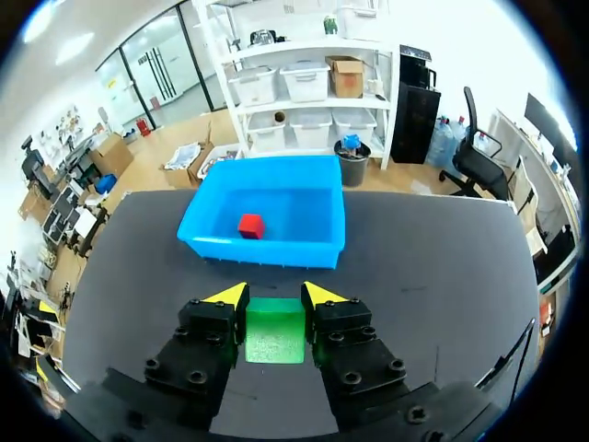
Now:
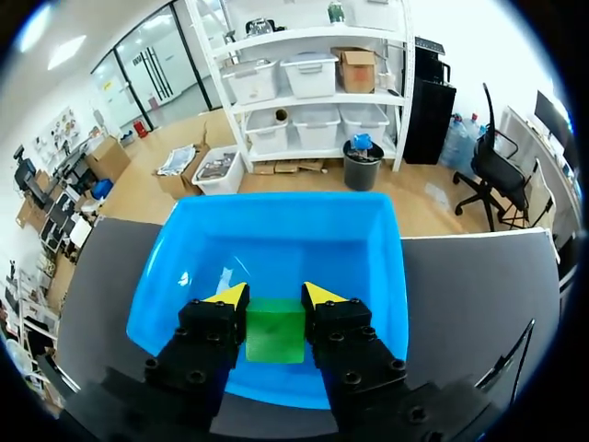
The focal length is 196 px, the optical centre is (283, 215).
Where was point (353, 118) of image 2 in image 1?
[344, 120]
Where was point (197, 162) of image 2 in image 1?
[202, 158]
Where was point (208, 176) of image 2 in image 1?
hidden
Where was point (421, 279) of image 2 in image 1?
[369, 212]
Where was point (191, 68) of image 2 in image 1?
[195, 69]
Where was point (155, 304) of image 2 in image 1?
[195, 224]
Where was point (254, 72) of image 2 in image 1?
[256, 78]
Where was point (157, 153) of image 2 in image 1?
[160, 151]
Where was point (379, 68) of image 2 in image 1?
[368, 75]
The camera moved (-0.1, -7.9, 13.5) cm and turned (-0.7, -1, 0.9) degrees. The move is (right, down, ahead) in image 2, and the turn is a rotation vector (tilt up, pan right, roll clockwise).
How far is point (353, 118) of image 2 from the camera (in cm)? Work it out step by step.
Match in image 1: (344, 120)
Lens distortion: too large to triangulate
Estimated depth ≈ 110.6 cm
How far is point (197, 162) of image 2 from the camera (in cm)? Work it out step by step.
Match in image 1: (202, 158)
Lens distortion: too large to triangulate
Estimated depth ≈ 138.6 cm
